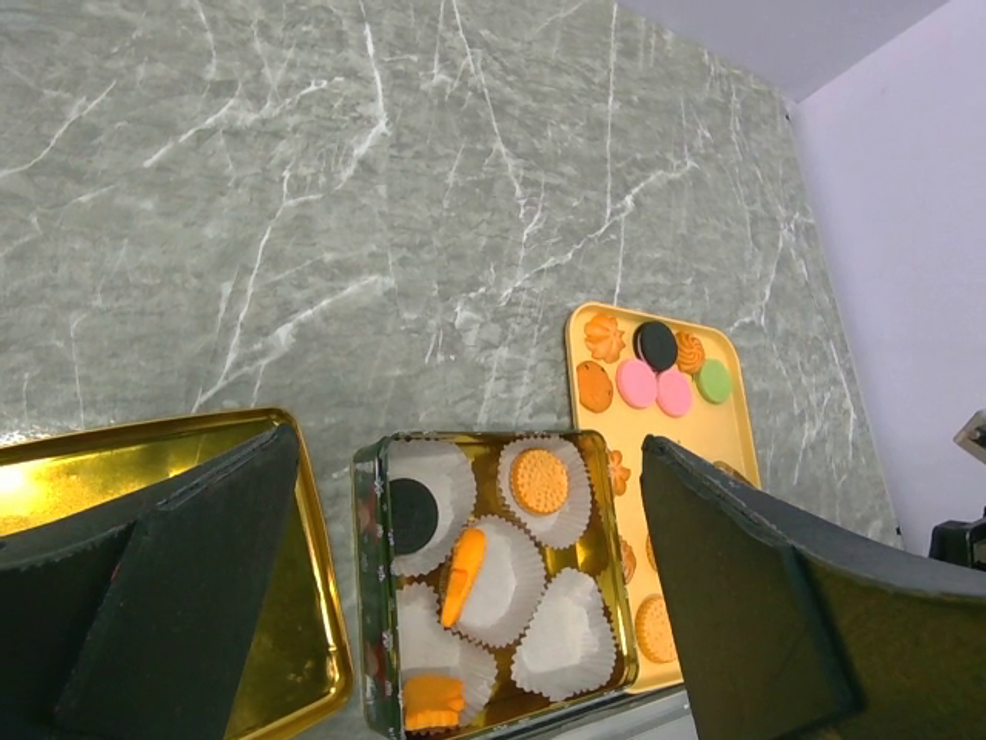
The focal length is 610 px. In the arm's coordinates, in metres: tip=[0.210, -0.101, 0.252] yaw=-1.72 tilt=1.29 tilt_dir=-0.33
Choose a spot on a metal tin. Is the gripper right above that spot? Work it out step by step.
Metal tin: at (512, 713)
Spot straight below the gripper: (250, 528)
Error right in the image: about 0.157 m
Error up in the image: about -0.099 m
Image right, in the arm's axes = (cos(yaw), sin(yaw)) = (cos(-1.72), sin(-1.72)) = (-0.149, -0.989)
Image up, in the arm's axes = (-sin(yaw), cos(yaw)) = (0.989, -0.149)
Move = error right * image right + error up * image up = 0.157 * (-0.149, -0.989) + (-0.099) * (0.989, -0.149) = (-0.121, -0.141) m
New position = tip + move = (0.210, -0.101) + (-0.121, -0.141) = (0.089, -0.242) m
Distance to move = sqrt((-0.121)^2 + (-0.141)^2) = 0.186 m
Lined up (within 0.02 m)? 0.186 >= 0.02, so no
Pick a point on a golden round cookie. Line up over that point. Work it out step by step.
Golden round cookie: at (539, 477)
Spot straight below the gripper: (250, 528)
Error right in the image: about 0.190 m
Error up in the image: about 0.049 m
Image right, in the arm's axes = (cos(yaw), sin(yaw)) = (cos(-1.72), sin(-1.72)) = (-0.149, -0.989)
Image up, in the arm's axes = (-sin(yaw), cos(yaw)) = (0.989, -0.149)
Move = error right * image right + error up * image up = 0.190 * (-0.149, -0.989) + 0.049 * (0.989, -0.149) = (0.020, -0.195) m
New position = tip + move = (0.210, -0.101) + (0.020, -0.195) = (0.230, -0.296) m
Distance to move = sqrt(0.020^2 + (-0.195)^2) = 0.196 m
Lined up to begin with (within 0.02 m)? 0.196 >= 0.02, so no
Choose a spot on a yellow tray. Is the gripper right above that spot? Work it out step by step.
Yellow tray: at (296, 682)
Spot straight below the gripper: (250, 528)
Error right in the image: about 0.036 m
Error up in the image: about -0.080 m
Image right, in the arm's axes = (cos(yaw), sin(yaw)) = (cos(-1.72), sin(-1.72)) = (-0.149, -0.989)
Image up, in the arm's axes = (-sin(yaw), cos(yaw)) = (0.989, -0.149)
Move = error right * image right + error up * image up = 0.036 * (-0.149, -0.989) + (-0.080) * (0.989, -0.149) = (-0.084, -0.024) m
New position = tip + move = (0.210, -0.101) + (-0.084, -0.024) = (0.126, -0.125) m
Distance to move = sqrt((-0.084)^2 + (-0.024)^2) = 0.087 m
Lined up (within 0.02 m)? 0.087 >= 0.02, so no
